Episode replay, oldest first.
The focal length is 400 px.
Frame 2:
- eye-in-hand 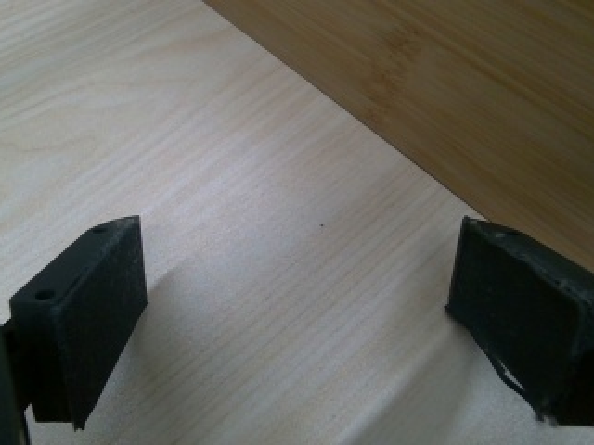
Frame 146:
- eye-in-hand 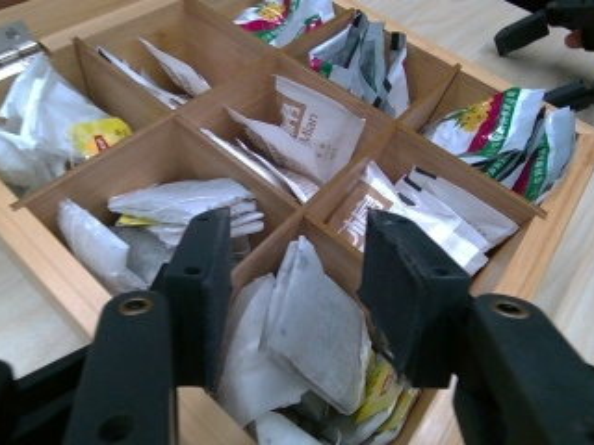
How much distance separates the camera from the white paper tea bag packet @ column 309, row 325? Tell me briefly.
The camera is 123 millimeters from the white paper tea bag packet @ column 309, row 325.
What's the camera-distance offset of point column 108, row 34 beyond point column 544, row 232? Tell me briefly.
Point column 108, row 34 is 31 millimeters farther back.
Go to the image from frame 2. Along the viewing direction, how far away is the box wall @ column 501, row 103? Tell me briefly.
About 94 millimeters.
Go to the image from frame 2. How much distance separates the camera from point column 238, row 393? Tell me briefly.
Around 93 millimeters.
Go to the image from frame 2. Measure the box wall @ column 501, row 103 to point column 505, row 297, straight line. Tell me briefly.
That's roughly 45 millimeters.
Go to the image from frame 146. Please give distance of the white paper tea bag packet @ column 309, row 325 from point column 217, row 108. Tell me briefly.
It's about 113 millimeters.
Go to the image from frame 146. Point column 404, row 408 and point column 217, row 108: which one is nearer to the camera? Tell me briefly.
Point column 404, row 408, I think.
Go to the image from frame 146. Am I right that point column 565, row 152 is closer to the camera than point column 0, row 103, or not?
No
